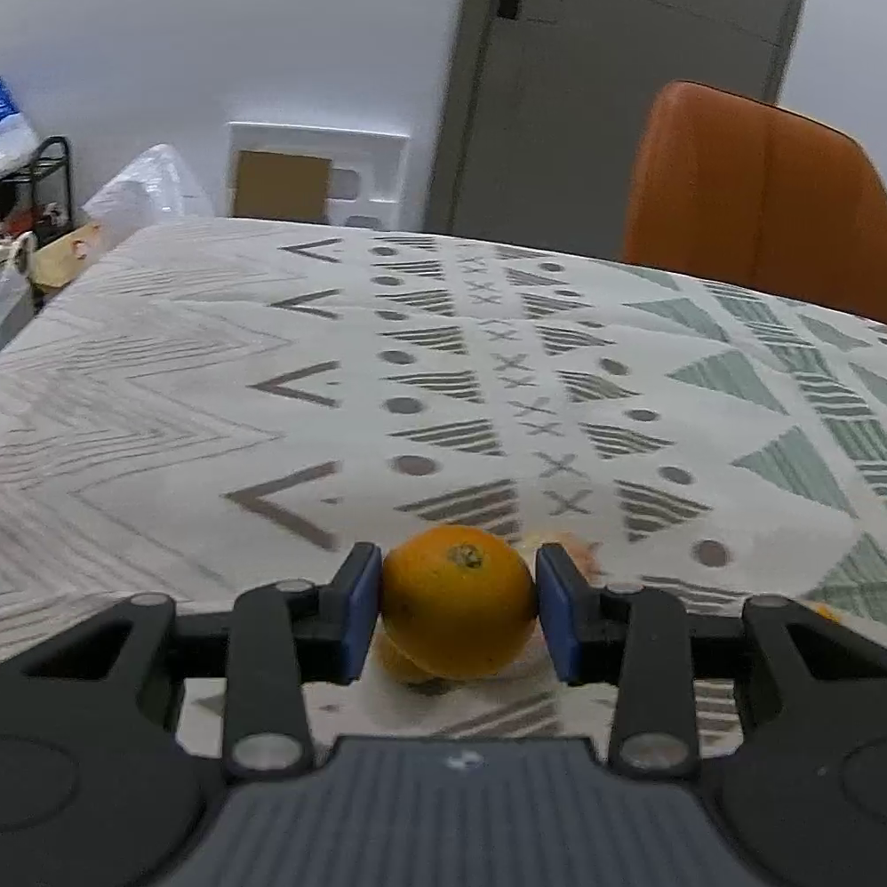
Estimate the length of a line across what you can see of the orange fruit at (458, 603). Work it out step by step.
Real span ≈ 3.2 cm
Edges: (458, 526), (458, 678)
Span in pixels = 678 − 526 = 152 px
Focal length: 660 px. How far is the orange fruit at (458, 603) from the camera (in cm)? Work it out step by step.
Distance = focal length × real span ÷ span in pixels = 660 × 3.2 ÷ 152 = 13.9 cm
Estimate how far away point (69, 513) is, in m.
0.22
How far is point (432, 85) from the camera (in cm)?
149.9
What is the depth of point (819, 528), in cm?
28.8
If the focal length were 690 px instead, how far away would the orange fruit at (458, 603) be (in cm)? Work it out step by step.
Distance = focal length × real span ÷ span in pixels = 690 × 3.2 ÷ 152 = 14.5 cm
